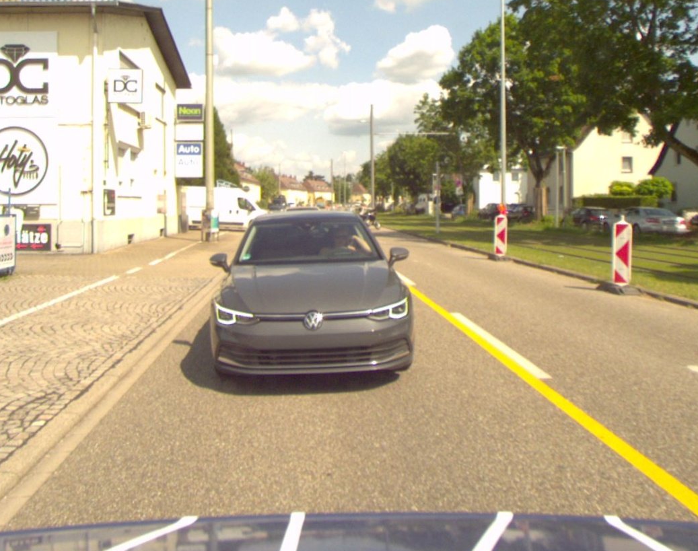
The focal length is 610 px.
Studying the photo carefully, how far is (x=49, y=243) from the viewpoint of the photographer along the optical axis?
1716 cm

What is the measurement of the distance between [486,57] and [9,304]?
115 feet

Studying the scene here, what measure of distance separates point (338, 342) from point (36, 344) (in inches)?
165

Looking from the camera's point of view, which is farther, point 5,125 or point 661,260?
point 661,260

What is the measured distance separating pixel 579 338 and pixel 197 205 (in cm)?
2768

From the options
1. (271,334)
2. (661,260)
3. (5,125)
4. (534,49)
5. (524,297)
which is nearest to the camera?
(271,334)

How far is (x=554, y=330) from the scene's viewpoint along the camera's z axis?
8.04 m

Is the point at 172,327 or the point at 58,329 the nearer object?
the point at 58,329

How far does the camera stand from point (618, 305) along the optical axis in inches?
412

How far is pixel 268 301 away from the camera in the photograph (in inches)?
204

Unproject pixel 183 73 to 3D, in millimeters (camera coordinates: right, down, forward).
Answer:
(-7572, -9158, 26398)

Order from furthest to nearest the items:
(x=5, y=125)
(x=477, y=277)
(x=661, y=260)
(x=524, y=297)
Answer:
1. (x=661, y=260)
2. (x=5, y=125)
3. (x=477, y=277)
4. (x=524, y=297)

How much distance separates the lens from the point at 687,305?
10005 mm

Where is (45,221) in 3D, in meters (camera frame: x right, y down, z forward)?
(-8.93, -1.58, 17.14)

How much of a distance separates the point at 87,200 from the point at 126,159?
10.6ft

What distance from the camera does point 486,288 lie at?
1171 cm

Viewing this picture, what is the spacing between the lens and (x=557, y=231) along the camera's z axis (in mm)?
33440

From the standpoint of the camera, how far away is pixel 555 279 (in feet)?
44.8

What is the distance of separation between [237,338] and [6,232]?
352 inches

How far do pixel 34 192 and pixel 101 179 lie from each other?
1.93m

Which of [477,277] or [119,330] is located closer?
[119,330]

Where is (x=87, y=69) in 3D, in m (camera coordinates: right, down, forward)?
(-7.64, -5.97, 16.69)

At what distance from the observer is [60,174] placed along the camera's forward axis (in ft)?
55.8
